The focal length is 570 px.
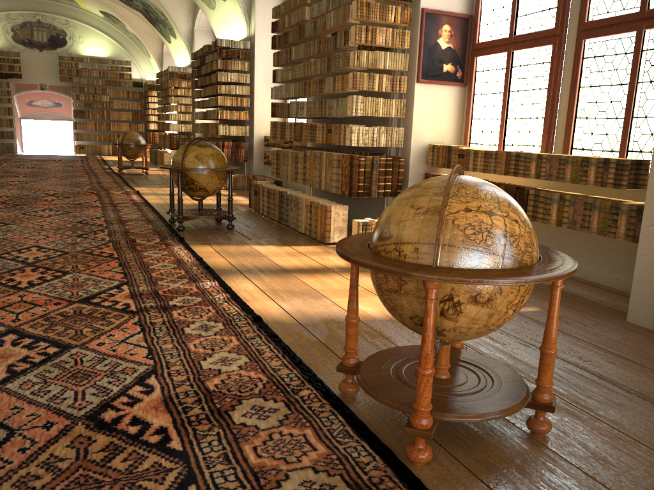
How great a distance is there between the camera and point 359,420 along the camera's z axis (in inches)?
124

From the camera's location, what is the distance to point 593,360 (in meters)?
4.22

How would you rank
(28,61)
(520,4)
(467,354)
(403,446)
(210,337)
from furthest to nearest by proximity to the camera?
(28,61)
(520,4)
(210,337)
(467,354)
(403,446)

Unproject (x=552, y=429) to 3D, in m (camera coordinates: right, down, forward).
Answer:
(1.27, 0.98, 3.20)

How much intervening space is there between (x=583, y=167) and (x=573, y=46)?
5.85ft

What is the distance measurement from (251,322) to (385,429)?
187 cm

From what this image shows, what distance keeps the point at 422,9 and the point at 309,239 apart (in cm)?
362

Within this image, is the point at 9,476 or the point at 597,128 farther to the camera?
the point at 597,128

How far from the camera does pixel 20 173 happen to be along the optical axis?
17.2m

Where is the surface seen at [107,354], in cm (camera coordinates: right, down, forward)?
(-153, 68, 394)

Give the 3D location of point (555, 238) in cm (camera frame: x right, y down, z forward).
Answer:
(285, -22, 706)

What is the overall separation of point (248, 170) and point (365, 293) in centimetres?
1077

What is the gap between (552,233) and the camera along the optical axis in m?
7.11

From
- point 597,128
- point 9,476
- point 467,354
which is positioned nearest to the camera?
point 9,476

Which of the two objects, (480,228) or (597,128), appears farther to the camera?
(597,128)

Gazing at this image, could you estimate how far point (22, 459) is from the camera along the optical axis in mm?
2674

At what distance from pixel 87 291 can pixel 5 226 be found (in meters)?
4.12

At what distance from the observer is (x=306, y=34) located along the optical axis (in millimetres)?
9186

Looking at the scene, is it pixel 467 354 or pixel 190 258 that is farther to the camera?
pixel 190 258

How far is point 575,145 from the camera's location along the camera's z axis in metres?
6.68

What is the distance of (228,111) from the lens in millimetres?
14879

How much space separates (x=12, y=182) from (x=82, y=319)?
12.0 meters

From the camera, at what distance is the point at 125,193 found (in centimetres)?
1310
